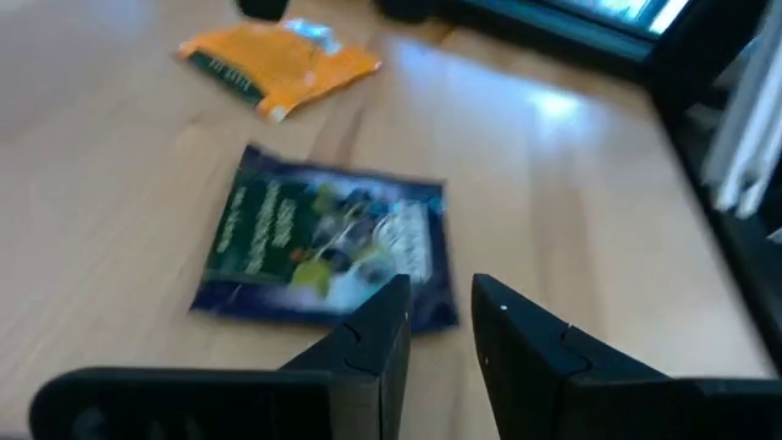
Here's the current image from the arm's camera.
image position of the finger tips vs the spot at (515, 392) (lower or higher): higher
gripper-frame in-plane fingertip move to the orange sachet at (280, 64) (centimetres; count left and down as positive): 6.5, -6.3
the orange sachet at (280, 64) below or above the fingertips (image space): above
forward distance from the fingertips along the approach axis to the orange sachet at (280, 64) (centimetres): 10.5
